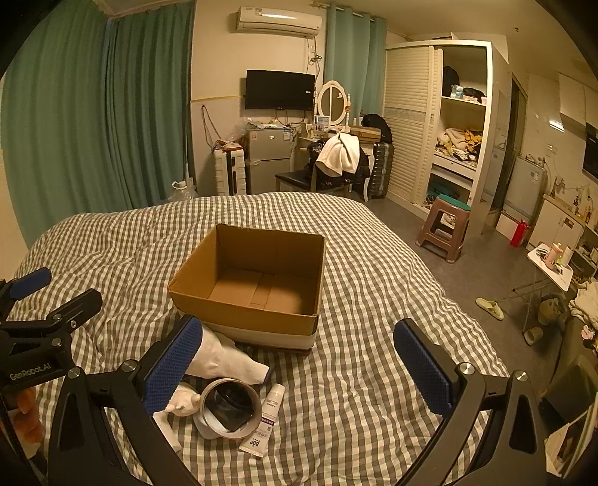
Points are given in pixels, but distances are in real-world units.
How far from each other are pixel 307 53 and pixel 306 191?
1740 mm

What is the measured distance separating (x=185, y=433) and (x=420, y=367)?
12.38 inches

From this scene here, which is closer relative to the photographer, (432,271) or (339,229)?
(339,229)

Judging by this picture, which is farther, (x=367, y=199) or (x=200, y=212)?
(x=367, y=199)

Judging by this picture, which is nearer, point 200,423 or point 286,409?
point 200,423

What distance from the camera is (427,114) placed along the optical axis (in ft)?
6.195

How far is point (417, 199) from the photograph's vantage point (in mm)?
2397

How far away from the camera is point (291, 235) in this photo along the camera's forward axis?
0.429 m

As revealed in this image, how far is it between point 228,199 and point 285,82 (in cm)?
199.8

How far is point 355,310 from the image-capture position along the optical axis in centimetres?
41.5

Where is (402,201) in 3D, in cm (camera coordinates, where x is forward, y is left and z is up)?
(255.5, -125.8, 60.1)

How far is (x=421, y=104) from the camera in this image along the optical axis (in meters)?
1.900

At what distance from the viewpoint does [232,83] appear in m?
1.803

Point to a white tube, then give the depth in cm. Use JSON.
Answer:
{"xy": [267, 423], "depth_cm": 24.6}

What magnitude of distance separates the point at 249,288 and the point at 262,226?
0.244 metres

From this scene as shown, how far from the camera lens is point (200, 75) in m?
1.641

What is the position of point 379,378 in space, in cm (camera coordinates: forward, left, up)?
(30.3, -12.6, -19.9)

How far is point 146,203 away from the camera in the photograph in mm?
2139
